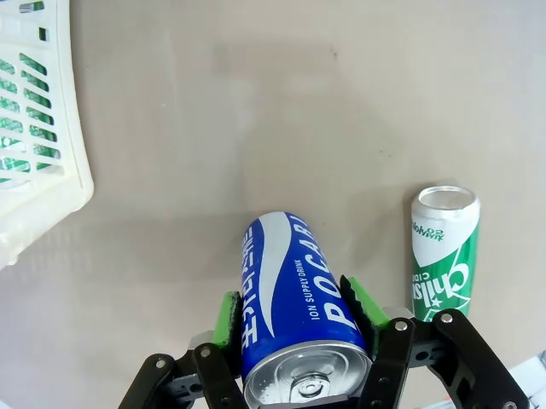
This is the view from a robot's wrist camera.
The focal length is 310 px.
I need to know which of the point at (43,371) and the point at (392,77) is farther from the camera. Reply in plain English.
The point at (43,371) lies farther out.
How far would I have to move to get from the point at (316,199) to the point at (43,371) in a straight line? Reply in plain English.
That's roughly 0.385 meters.
How far from the camera would you say the point at (385,229) is? Reply in plain English.
About 0.227 meters.
